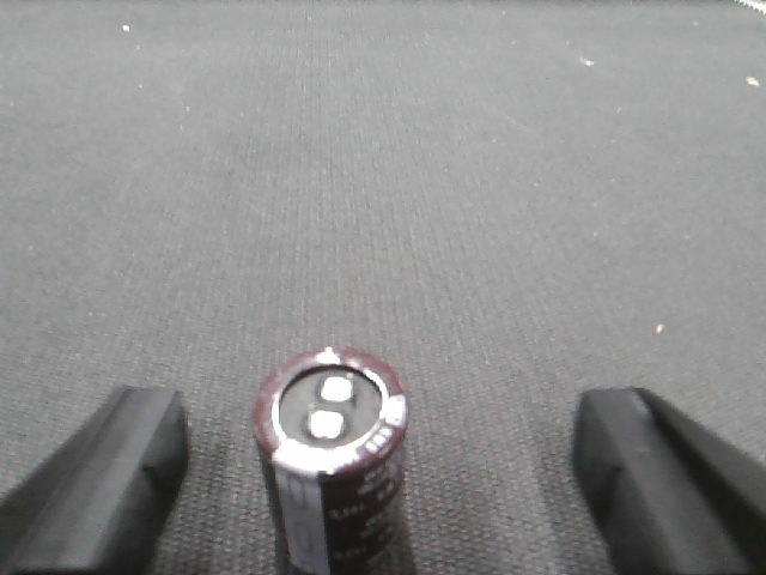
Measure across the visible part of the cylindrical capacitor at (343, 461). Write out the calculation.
Physical size ≈ 2.5 cm
Edges: (261, 461), (402, 461)
Size in pixels = 402 - 261 = 141 px
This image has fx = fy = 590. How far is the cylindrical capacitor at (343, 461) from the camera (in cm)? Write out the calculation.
Distance from the camera = focal length · physical size / size in pixels = 590 · 2.5 / 141 = 10.5 cm
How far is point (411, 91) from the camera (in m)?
0.319
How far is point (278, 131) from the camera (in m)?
0.276
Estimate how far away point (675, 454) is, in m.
0.085
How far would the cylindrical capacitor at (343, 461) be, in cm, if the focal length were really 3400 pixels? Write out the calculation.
Distance from the camera = focal length · physical size / size in pixels = 3400 · 2.5 / 141 = 60.3 cm
